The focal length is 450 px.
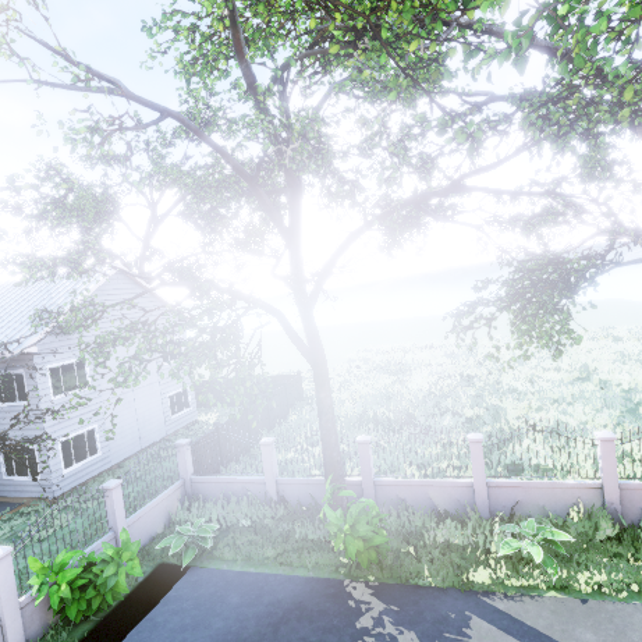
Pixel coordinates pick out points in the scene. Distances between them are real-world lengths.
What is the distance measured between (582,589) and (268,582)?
735 cm

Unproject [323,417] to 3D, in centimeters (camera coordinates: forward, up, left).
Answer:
(1334, -286, -9)

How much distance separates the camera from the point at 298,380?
2748 cm

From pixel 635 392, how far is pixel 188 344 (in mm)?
23015

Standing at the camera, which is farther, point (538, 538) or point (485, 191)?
point (538, 538)

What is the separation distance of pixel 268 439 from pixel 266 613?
17.2ft

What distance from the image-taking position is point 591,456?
50.9 feet

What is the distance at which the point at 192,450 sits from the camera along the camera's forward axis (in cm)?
1587

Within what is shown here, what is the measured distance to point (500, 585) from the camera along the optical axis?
10142 millimetres

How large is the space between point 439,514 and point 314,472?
5.61m

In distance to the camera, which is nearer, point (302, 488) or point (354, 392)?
point (302, 488)

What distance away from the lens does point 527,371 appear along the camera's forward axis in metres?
27.4

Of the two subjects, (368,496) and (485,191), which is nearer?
(485,191)

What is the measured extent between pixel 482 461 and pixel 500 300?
4691 millimetres

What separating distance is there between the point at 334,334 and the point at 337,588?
195 feet

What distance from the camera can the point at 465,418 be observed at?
74.2ft

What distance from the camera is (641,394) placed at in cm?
2100

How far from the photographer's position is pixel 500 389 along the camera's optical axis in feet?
82.9

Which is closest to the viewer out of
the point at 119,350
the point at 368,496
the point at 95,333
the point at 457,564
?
the point at 457,564

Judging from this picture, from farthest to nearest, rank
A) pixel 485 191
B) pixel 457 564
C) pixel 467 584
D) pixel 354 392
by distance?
1. pixel 354 392
2. pixel 457 564
3. pixel 467 584
4. pixel 485 191

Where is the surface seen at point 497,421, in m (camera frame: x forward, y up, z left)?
(20.96, -4.70, -8.30)

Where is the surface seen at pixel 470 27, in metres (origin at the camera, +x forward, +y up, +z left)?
(9.77, 6.54, -3.32)

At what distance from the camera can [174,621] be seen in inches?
416
